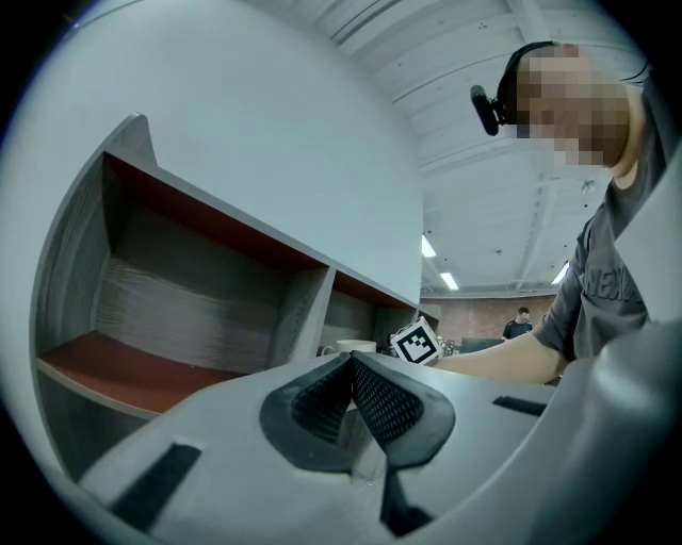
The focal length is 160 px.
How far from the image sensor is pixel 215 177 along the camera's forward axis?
224 millimetres

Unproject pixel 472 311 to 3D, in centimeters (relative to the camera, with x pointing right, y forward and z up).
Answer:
(385.5, 411.6, -122.0)

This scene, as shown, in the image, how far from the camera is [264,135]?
11.30 inches

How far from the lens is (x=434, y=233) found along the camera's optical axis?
2.598 metres

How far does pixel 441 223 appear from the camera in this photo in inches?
90.30

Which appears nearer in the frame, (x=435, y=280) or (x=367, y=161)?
(x=367, y=161)

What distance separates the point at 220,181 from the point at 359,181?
1.391 ft

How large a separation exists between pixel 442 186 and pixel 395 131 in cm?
122.3

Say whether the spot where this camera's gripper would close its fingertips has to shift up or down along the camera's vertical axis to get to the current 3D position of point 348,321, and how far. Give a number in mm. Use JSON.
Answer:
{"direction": "down", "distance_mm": 84}

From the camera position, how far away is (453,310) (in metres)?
4.572

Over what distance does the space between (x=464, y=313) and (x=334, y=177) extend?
558.6cm

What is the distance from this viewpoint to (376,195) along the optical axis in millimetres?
579

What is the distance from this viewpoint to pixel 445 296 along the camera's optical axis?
480.7 cm

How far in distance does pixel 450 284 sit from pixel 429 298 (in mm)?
1789

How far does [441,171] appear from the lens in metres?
1.498

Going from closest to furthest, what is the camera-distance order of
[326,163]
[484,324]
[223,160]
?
[223,160] < [326,163] < [484,324]

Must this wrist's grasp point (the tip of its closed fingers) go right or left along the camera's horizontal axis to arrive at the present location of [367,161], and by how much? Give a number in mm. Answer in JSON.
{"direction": "right", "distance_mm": 74}

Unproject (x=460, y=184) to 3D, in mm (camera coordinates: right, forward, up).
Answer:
(1374, 1556, 1047)

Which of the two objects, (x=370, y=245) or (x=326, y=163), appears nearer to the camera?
(x=326, y=163)

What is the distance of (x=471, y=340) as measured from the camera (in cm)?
189.2

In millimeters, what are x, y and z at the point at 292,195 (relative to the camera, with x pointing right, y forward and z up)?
(-122, 337, 174)

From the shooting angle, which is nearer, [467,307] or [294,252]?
[294,252]

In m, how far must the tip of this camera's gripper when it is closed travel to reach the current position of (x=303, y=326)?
0.138

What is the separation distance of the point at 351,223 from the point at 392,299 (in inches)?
9.89

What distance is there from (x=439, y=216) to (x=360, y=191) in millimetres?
2221

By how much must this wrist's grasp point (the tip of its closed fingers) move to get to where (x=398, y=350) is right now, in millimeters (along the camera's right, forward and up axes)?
(80, 142, -82)

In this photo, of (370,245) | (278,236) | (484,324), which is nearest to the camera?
(278,236)
